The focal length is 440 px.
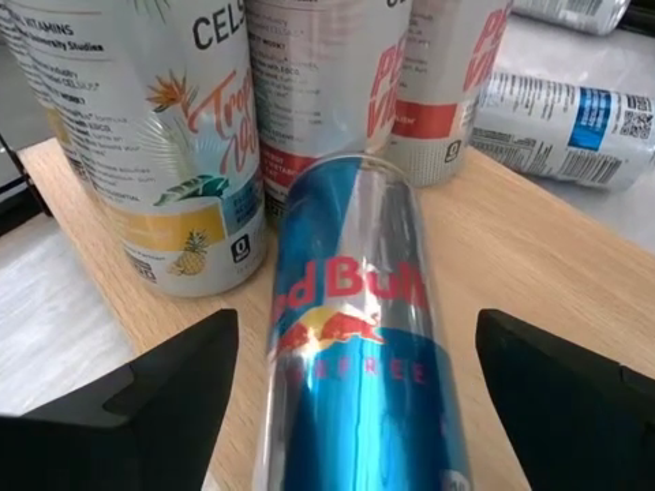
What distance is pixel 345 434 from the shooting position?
0.286 feet

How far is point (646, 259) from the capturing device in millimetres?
192

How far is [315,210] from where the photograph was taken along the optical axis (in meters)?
0.13

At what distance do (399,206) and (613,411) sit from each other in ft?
0.26

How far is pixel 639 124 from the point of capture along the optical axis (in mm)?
249

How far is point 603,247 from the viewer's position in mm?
195

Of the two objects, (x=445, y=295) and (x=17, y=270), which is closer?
(x=445, y=295)

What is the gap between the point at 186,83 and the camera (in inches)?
4.37

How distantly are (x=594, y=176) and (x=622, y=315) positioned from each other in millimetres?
124

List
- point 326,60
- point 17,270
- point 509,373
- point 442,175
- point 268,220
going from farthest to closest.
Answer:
1. point 17,270
2. point 442,175
3. point 268,220
4. point 326,60
5. point 509,373

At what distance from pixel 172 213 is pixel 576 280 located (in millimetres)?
158

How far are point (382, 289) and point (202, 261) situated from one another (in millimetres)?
70

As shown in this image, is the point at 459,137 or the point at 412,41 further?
the point at 459,137

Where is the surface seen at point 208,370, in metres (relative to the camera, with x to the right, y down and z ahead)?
(-0.023, 0.024, 0.083)

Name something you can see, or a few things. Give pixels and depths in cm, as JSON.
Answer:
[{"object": "blue Red Bull can", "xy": [354, 347], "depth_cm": 10.0}]

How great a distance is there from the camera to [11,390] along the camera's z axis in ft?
0.61

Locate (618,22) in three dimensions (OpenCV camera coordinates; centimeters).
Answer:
(28.0, -21.4, 43.0)

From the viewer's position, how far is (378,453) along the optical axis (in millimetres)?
85
